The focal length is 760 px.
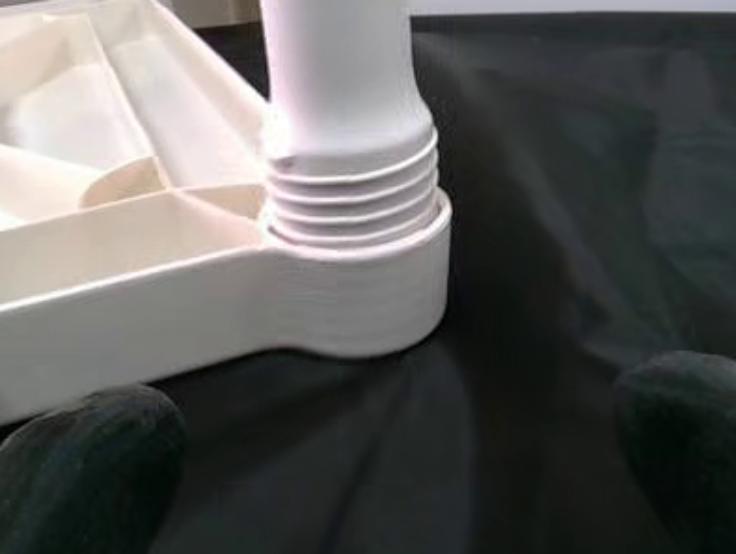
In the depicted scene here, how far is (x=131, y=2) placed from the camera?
41.5cm

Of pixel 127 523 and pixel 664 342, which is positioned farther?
pixel 664 342

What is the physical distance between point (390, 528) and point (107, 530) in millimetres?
90

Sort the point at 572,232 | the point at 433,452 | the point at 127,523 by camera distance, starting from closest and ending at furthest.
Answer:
the point at 127,523 → the point at 433,452 → the point at 572,232

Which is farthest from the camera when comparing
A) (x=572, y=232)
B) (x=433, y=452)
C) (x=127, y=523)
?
(x=572, y=232)

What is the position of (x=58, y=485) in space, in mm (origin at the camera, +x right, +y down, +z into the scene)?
(-30, 20, 69)

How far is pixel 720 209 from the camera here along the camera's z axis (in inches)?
10.75

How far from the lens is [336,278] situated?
194mm

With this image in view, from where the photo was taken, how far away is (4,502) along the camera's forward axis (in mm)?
65

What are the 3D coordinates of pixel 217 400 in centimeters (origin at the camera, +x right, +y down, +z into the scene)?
(-3.9, 3.2, 19.2)

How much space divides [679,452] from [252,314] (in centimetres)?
13.4

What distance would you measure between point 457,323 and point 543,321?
0.080ft

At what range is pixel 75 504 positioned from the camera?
0.069 metres

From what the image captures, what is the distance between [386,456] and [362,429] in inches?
0.44

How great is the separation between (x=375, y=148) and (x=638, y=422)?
10.8 cm

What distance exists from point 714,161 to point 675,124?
0.042 meters

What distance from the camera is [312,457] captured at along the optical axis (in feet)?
0.567

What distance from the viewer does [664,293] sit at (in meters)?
0.223

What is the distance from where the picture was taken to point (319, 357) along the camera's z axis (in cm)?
20.8

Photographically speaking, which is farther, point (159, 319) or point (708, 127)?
point (708, 127)

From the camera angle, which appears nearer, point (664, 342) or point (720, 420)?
point (720, 420)

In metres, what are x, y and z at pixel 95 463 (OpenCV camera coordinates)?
(-0.028, 0.019, 0.075)

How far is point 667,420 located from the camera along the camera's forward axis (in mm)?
88
